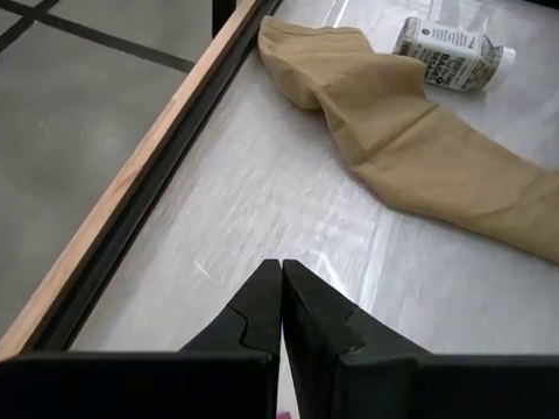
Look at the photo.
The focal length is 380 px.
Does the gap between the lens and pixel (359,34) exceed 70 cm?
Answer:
no
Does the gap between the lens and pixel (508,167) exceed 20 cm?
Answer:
yes
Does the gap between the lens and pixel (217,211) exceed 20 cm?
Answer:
yes
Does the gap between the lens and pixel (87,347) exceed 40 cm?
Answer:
no
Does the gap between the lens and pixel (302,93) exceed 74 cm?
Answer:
no
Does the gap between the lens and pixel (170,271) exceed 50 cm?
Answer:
no
